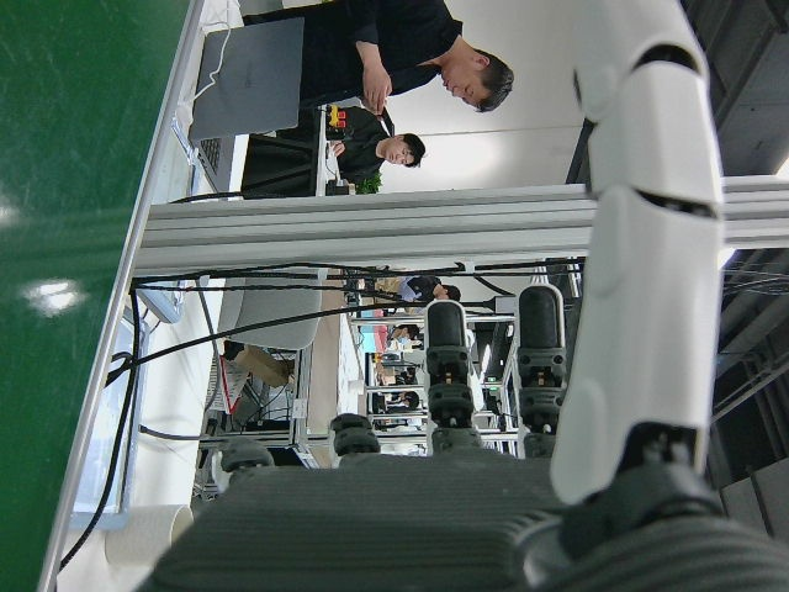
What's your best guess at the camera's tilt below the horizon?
1 degree
